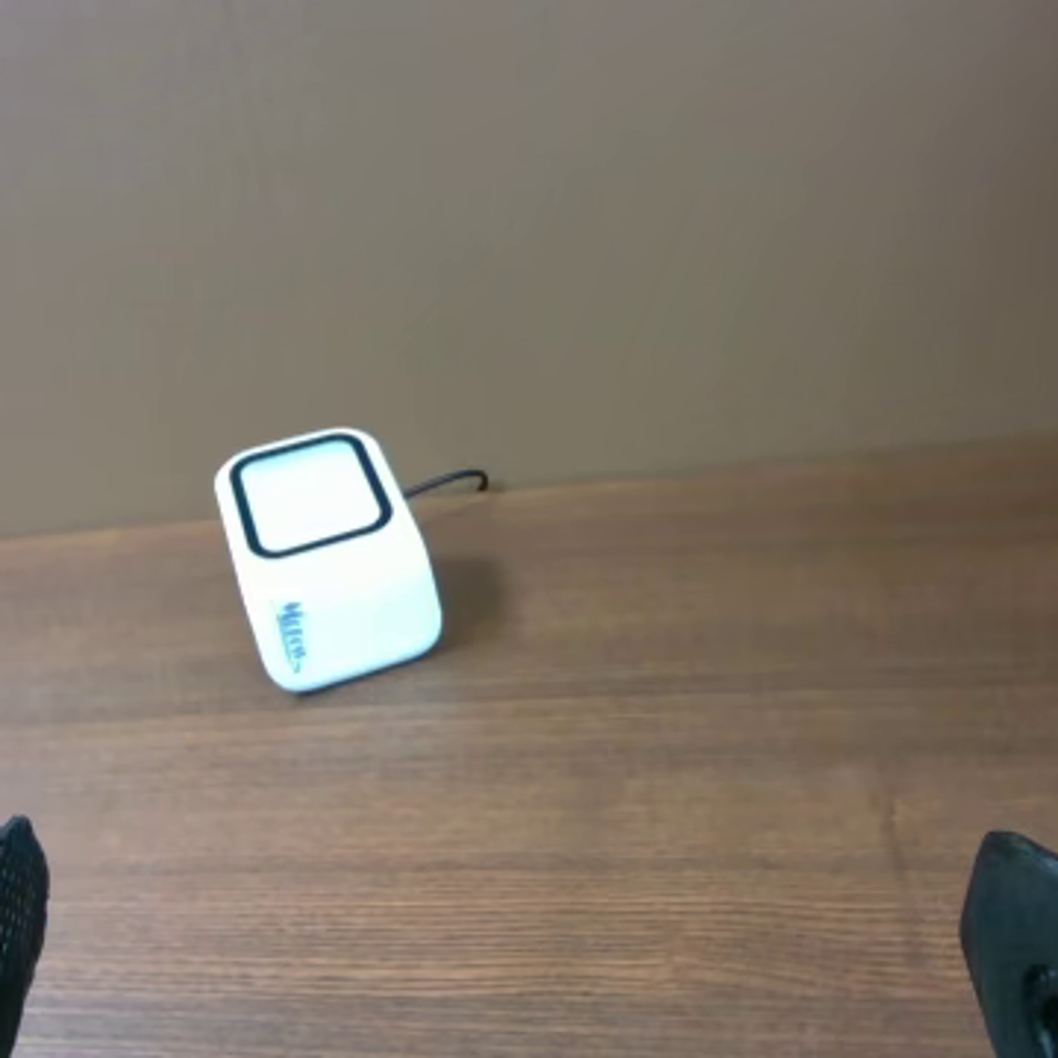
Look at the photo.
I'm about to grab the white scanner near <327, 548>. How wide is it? Somewhere near 88 millimeters.
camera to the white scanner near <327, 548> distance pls That's 457 millimeters.
